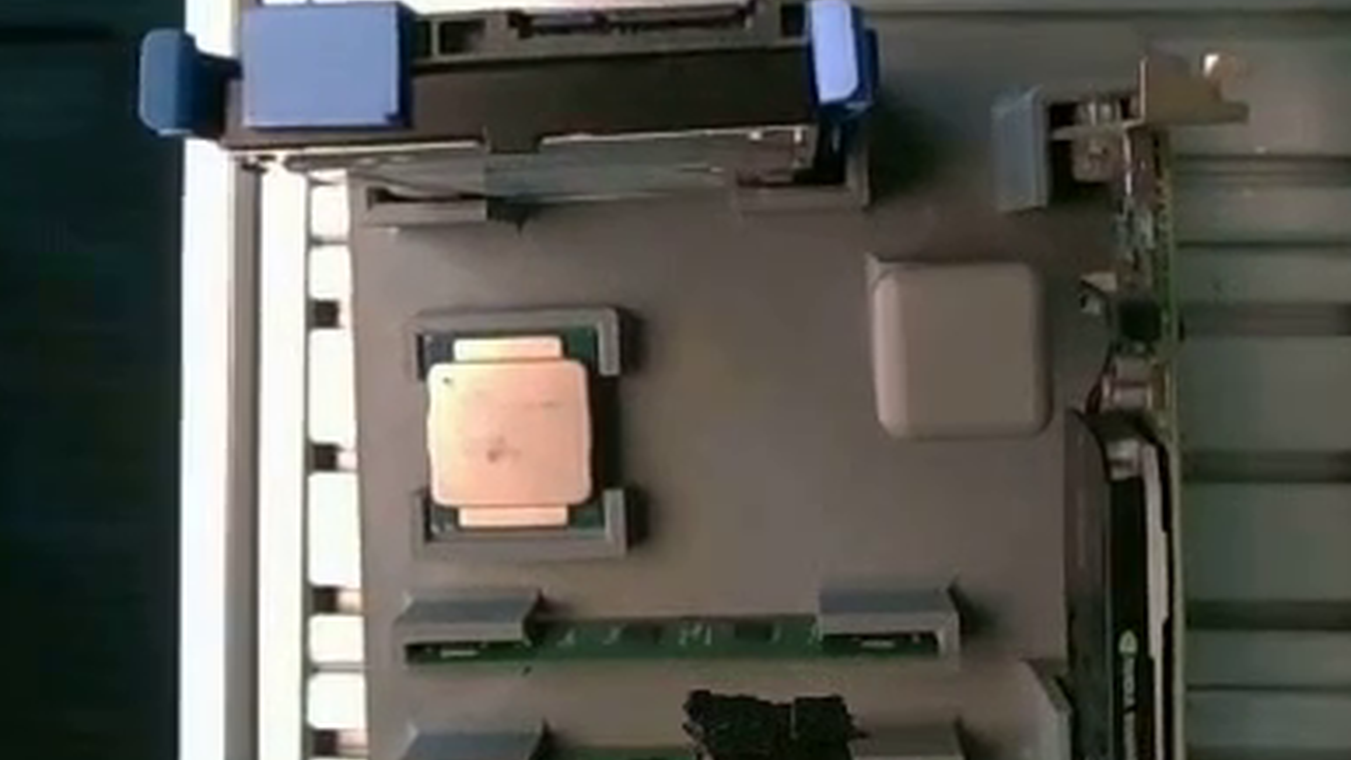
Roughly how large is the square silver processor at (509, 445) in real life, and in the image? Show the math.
Actual size ≈ 5.0 cm
Edges: (509, 337), (509, 527)
Apparent size = 527 − 337 = 190 px
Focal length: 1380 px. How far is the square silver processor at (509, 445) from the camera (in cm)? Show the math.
Depth = focal length × actual size ÷ apparent size = 1380 × 5.0 ÷ 190 = 36.3 cm
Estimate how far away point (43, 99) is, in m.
1.274
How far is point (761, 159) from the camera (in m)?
0.266
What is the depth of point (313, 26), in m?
0.225
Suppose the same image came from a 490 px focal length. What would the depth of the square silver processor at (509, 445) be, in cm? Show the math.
Depth = focal length × actual size ÷ apparent size = 490 × 5.0 ÷ 190 = 12.9 cm
